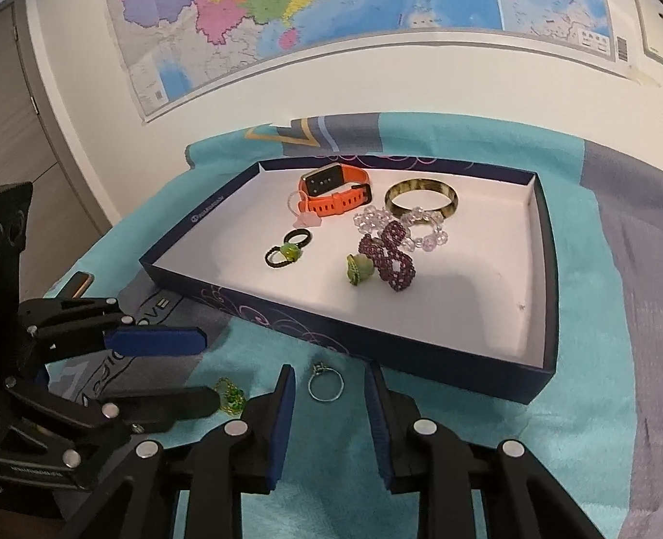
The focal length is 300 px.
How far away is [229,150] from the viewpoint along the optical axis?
1.623 ft

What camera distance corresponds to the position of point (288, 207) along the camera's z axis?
0.915ft

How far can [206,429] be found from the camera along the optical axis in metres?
0.130

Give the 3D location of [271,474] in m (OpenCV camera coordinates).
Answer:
(-0.015, 0.052, 0.061)

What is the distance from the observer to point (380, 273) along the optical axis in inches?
7.15

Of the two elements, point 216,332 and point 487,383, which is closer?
point 487,383

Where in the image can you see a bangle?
(420, 198)

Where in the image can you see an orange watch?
(334,188)

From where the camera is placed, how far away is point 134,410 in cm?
9.0

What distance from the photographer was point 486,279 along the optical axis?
16.4cm

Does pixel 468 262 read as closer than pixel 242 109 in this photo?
Yes

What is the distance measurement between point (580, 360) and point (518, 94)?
0.289 m

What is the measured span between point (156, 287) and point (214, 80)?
0.408 m

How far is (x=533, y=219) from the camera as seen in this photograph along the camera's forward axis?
19.1 centimetres

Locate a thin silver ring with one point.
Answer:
(325, 383)

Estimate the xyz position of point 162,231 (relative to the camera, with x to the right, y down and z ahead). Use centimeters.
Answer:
(-21.5, -5.3, 33.3)

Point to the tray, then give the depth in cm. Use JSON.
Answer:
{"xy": [423, 358], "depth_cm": 11.7}

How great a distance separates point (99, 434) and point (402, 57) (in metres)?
0.418

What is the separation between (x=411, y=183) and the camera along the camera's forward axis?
25.5 cm

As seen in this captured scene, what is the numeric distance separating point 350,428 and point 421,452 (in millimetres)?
59

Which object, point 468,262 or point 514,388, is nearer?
point 514,388
